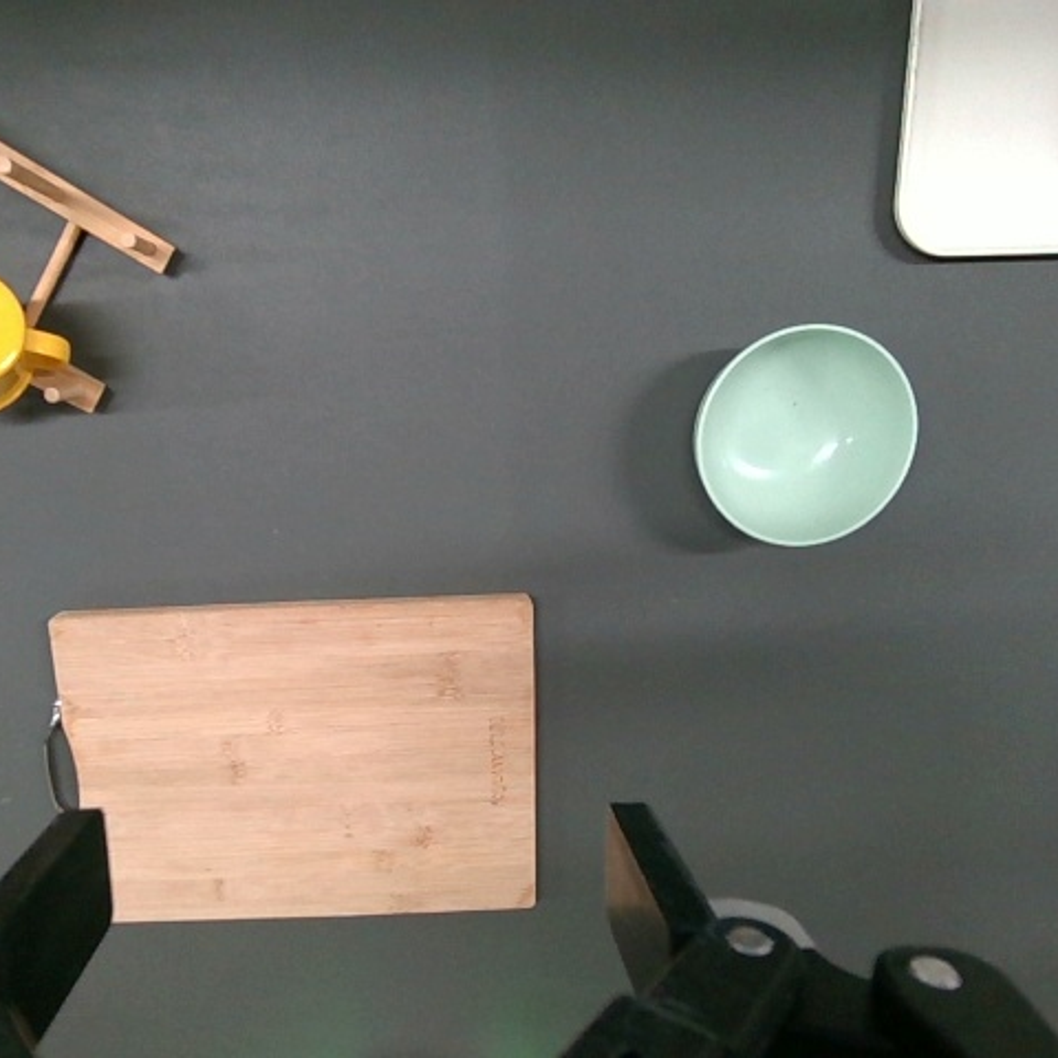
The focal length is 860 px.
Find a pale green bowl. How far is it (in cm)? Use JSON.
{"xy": [807, 424], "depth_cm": 55.3}
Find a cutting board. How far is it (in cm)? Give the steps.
Pixel: (287, 759)
Opposite edges: (75, 767), (533, 751)
Apparent span = sqrt((533 - 75)**2 + (767 - 751)**2) = 458 px
Physical span ~ 32.4 cm
Distance = focal length * physical span / apparent span = 860 * 32.4 / 458 = 60.8 cm
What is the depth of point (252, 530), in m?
0.580
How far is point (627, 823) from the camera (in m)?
0.140
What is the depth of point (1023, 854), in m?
0.633
